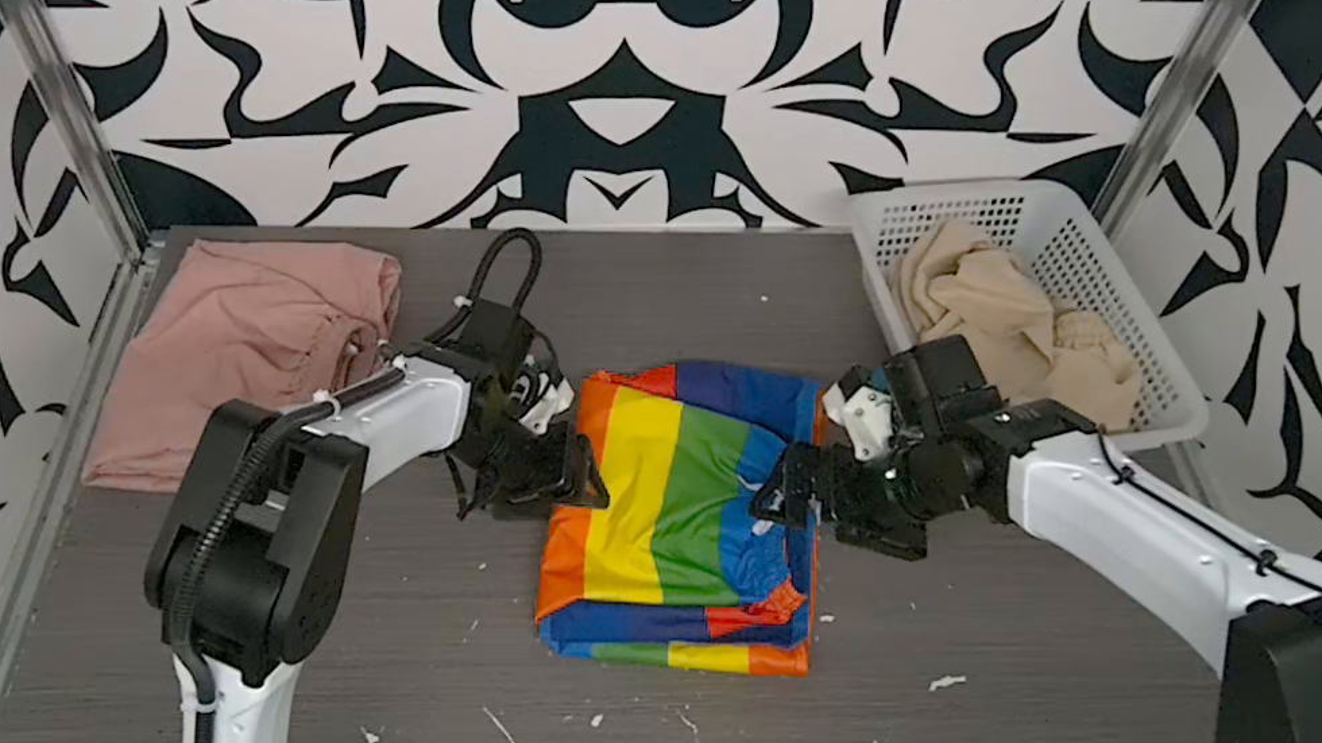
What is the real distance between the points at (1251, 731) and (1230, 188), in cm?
77.6
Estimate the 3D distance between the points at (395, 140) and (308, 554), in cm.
73.1
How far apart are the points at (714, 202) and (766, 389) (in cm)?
29.8
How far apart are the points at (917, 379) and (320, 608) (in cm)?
44.6
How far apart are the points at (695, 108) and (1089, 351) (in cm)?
48.7
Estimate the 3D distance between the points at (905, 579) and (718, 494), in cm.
19.2
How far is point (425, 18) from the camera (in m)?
1.071
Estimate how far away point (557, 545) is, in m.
0.941
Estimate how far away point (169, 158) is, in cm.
120.5
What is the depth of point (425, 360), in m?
0.760
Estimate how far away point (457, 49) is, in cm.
111.2
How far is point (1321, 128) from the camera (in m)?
0.930
